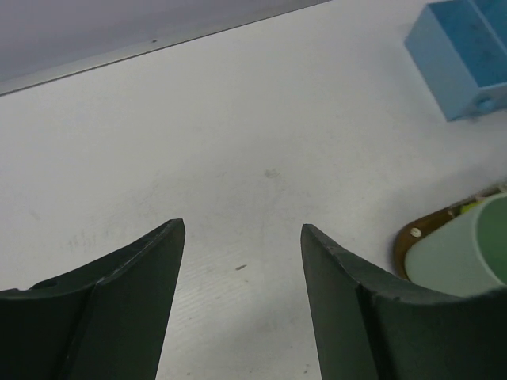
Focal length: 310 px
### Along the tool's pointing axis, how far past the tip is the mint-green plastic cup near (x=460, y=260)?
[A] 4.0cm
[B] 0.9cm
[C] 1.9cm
A

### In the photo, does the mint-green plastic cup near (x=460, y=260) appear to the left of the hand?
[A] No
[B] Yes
A

